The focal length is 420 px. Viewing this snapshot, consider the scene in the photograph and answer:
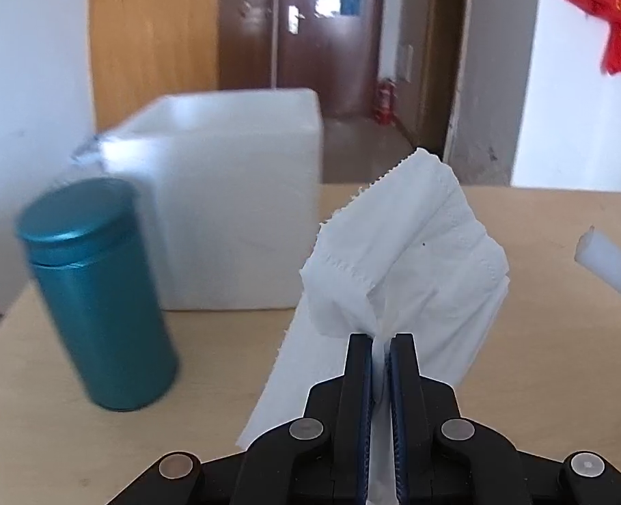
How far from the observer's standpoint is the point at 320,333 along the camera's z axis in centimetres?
13.1

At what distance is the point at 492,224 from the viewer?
50.9 centimetres

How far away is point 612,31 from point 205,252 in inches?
74.39

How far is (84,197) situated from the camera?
0.239m

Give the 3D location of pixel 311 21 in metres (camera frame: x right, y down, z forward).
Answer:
(-0.055, -2.199, 3.603)

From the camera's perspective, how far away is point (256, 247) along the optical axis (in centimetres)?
33.6

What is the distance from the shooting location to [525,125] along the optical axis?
154.7 cm

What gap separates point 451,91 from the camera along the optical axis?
284.9cm

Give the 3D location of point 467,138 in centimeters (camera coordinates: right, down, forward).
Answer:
(85.9, -63.5, 215.3)

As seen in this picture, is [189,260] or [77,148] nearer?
[189,260]

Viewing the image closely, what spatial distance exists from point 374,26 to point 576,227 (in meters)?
3.799

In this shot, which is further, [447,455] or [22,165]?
[22,165]

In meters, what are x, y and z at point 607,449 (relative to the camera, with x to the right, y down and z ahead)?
(0.200, 0.142, 0.215)

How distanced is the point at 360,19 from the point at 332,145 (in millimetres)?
1439

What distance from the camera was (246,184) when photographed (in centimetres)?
30.8

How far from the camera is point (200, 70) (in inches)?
60.90

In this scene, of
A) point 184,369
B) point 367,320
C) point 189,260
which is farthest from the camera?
point 189,260

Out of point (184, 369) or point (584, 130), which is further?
point (584, 130)

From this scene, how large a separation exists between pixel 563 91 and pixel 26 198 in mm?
2112

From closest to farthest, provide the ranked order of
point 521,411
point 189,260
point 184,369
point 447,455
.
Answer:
point 447,455 → point 521,411 → point 184,369 → point 189,260

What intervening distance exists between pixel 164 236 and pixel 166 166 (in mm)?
60

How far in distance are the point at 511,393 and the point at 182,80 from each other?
166.2 cm

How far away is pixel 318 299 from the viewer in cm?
13.3
